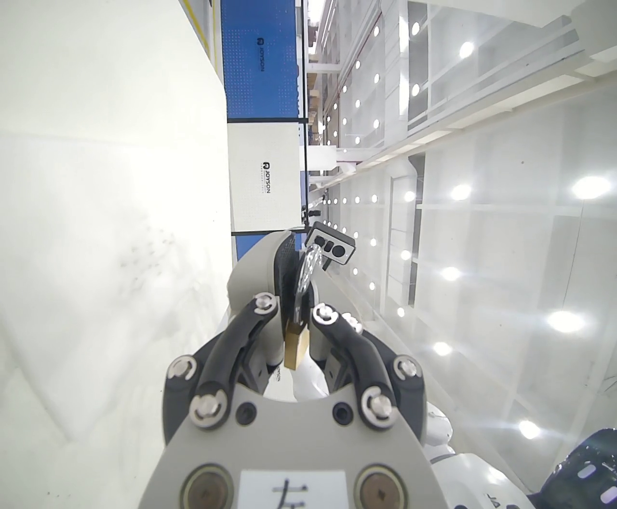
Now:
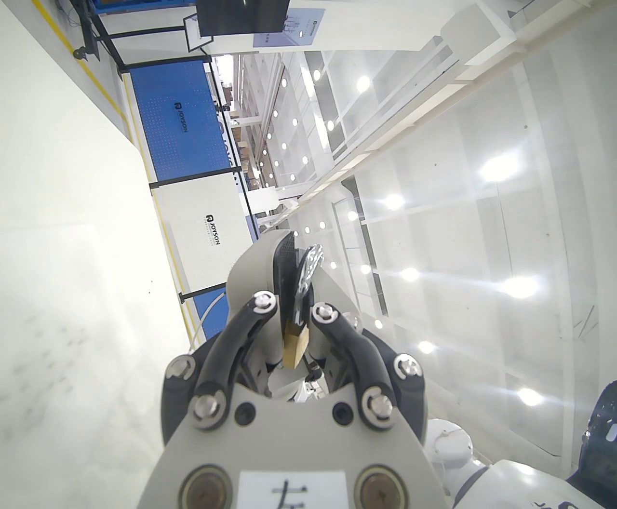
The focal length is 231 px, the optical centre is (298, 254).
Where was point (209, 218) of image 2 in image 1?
[266, 165]
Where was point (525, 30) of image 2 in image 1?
out of view
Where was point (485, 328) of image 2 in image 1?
[511, 350]
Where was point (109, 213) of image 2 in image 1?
[198, 146]
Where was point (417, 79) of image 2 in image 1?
[529, 59]
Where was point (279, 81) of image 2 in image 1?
[371, 28]
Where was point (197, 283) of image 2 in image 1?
[242, 224]
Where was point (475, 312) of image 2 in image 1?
[507, 330]
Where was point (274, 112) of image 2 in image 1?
[357, 62]
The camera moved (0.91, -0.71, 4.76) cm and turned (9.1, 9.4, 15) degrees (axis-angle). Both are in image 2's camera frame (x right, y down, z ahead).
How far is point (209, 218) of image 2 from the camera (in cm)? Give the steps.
Match in image 1: (266, 165)
Lens distortion: small
Without the rotation = (266, 165) rotated by (-9.1, -9.4, -15) degrees = (211, 218)
Disparity in x = 211 - 209 = 2 px, too small to triangulate
Depth by eye ≈ 281.0 cm
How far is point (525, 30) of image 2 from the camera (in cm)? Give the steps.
Match in image 1: out of view, so can't triangulate
Depth by eye ≈ 226.2 cm
